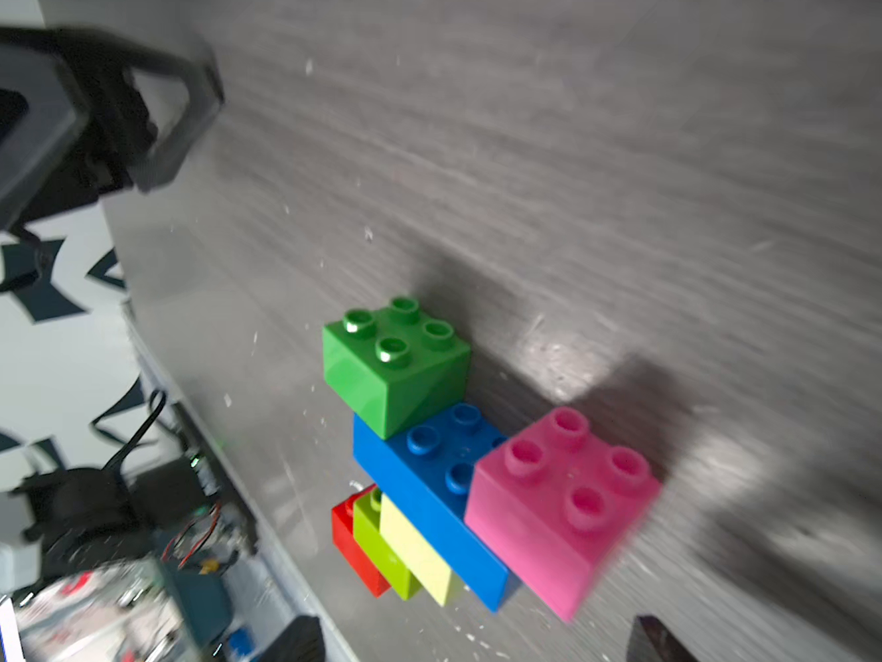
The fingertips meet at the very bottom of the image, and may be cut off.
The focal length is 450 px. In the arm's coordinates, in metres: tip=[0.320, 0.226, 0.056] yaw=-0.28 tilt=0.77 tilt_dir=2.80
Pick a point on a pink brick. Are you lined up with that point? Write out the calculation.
Pink brick: pixel (563, 491)
Going straight down, the gripper lands at: (603, 528)
Offset right in the image ≈ 0.002 m
Offset up in the image ≈ 0.026 m
Image right, in the arm's axes = (cos(yaw), sin(yaw)) = (cos(-0.28), sin(-0.28)) = (0.961, -0.276)
Image up, in the arm's axes = (-sin(yaw), cos(yaw)) = (0.276, 0.961)
Move = offset right · image right + offset up · image up = 0.002 · (0.961, -0.276) + 0.026 · (0.276, 0.961) = (0.009, 0.024) m
New position = tip + move = (0.320, 0.226) + (0.009, 0.024) = (0.329, 0.250) m
Distance to move = √(0.009² + 0.024²) = 0.026 m
Lined up (within 0.02 m)? 0.026 ≥ 0.02, so no
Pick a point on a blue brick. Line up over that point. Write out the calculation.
Blue brick: pixel (417, 463)
Going straight down, the gripper lands at: (603, 528)
Offset right in the image ≈ -0.041 m
Offset up in the image ≈ 0.015 m
Image right, in the arm's axes = (cos(yaw), sin(yaw)) = (cos(-0.28), sin(-0.28)) = (0.961, -0.276)
Image up, in the arm's axes = (-sin(yaw), cos(yaw)) = (0.276, 0.961)
Move = offset right · image right + offset up · image up = -0.041 · (0.961, -0.276) + 0.015 · (0.276, 0.961) = (-0.035, 0.026) m
New position = tip + move = (0.320, 0.226) + (-0.035, 0.026) = (0.285, 0.252) m
Distance to move = √((-0.035)² + 0.026²) = 0.044 m
Lined up before moving (within 0.02 m)? 0.044 ≥ 0.02, so no
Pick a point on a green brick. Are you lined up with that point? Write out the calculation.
Green brick: pixel (395, 355)
Going straight down, the gripper lands at: (603, 528)
Offset right in the image ≈ -0.052 m
Offset up in the image ≈ 0.042 m
Image right, in the arm's axes = (cos(yaw), sin(yaw)) = (cos(-0.28), sin(-0.28)) = (0.961, -0.276)
Image up, in the arm's axes = (-sin(yaw), cos(yaw)) = (0.276, 0.961)
Move = offset right · image right + offset up · image up = -0.052 · (0.961, -0.276) + 0.042 · (0.276, 0.961) = (-0.038, 0.055) m
New position = tip + move = (0.320, 0.226) + (-0.038, 0.055) = (0.282, 0.281) m
Distance to move = √((-0.038)² + 0.055²) = 0.067 m
Lined up (within 0.02 m)? 0.067 ≥ 0.02, so no
